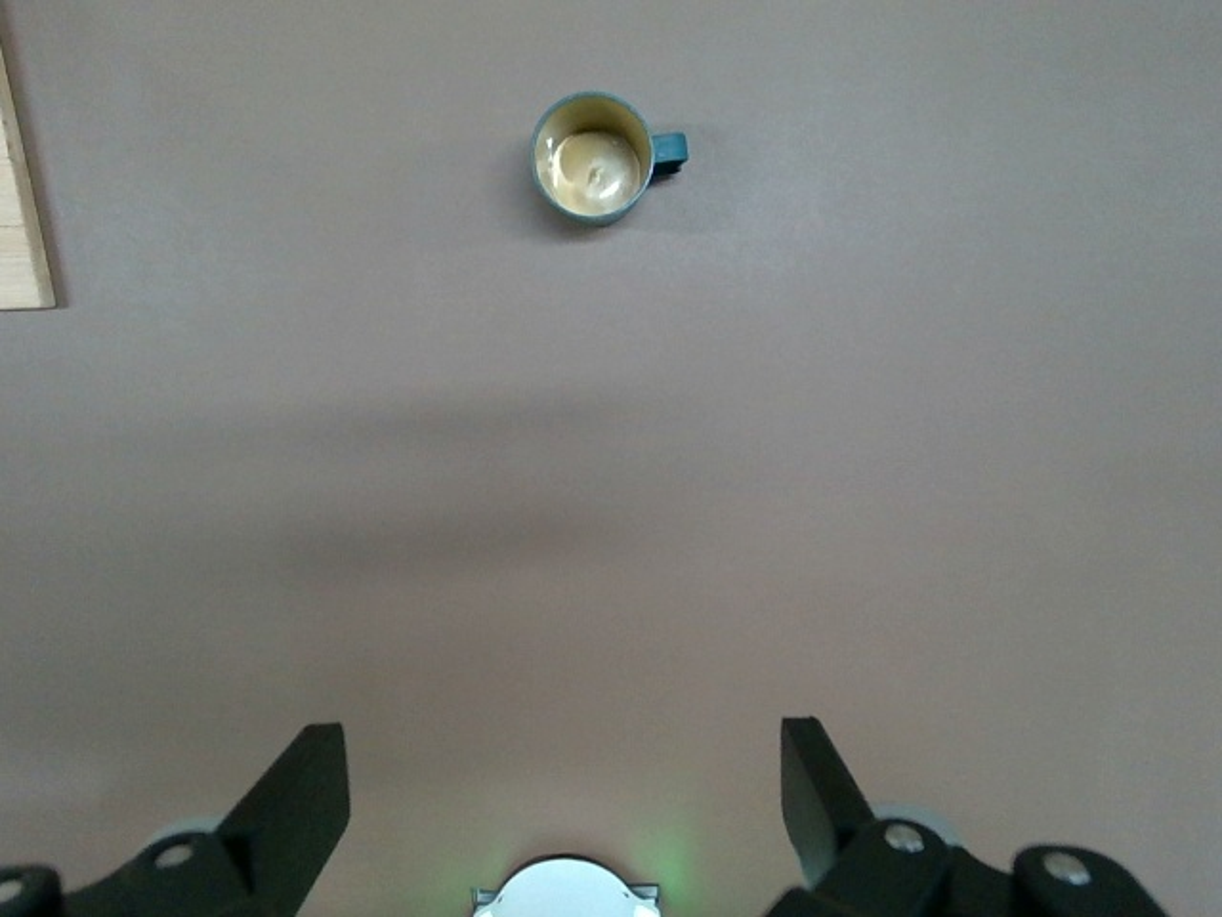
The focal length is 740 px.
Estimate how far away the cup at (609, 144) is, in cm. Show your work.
True size ≈ 9.2 cm
Opposite edges: (569, 215), (631, 107)
Apparent size = √((631 - 569)² + (215 - 107)²) = 125 px
Depth = focal length · true size / apparent size = 740 · 9.2 / 125 = 54.5 cm
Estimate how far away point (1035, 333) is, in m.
0.610
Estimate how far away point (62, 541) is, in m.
0.656
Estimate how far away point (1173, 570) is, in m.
0.654
